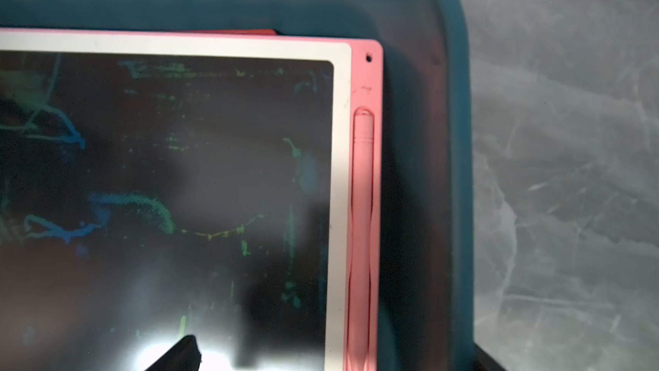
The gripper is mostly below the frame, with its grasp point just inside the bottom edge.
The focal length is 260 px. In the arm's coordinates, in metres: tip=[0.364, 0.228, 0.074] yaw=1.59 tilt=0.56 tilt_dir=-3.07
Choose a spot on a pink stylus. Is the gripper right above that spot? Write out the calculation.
Pink stylus: at (358, 325)
Where the gripper would land: (327, 328)
Error right in the picture ≈ 0.015 m
Error up in the picture ≈ 0.001 m
Picture right, in the arm's axes = (cos(yaw), sin(yaw)) = (cos(1.59), sin(1.59)) = (-0.019, 1.000)
Picture up, in the arm's axes = (-sin(yaw), cos(yaw)) = (-1.000, -0.019)
Move = error right · picture right + error up · picture up = 0.015 · (-0.019, 1.000) + 0.001 · (-1.000, -0.019) = (-0.001, 0.015) m
Goal = tip + move = (0.364, 0.228) + (-0.001, 0.015) = (0.363, 0.243) m
Distance to move = √((-0.001)² + 0.015²) = 0.015 m
Lined up (within 0.02 m)? 0.015 < 0.02, so yes
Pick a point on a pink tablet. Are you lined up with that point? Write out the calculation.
Pink tablet: at (172, 167)
Where the gripper would land: (327, 328)
Error right in the picture ≈ -0.072 m
Error up in the picture ≈ 0.067 m
Picture right, in the arm's axes = (cos(yaw), sin(yaw)) = (cos(1.59), sin(1.59)) = (-0.019, 1.000)
Picture up, in the arm's axes = (-sin(yaw), cos(yaw)) = (-1.000, -0.019)
Move = error right · picture right + error up · picture up = -0.072 · (-0.019, 1.000) + 0.067 · (-1.000, -0.019) = (-0.066, -0.073) m
Goal = tip + move = (0.364, 0.228) + (-0.066, -0.073) = (0.298, 0.155) m
Distance to move = √((-0.066)² + (-0.073)²) = 0.098 m
Lined up (within 0.02 m)? 0.098 ≥ 0.02, so no
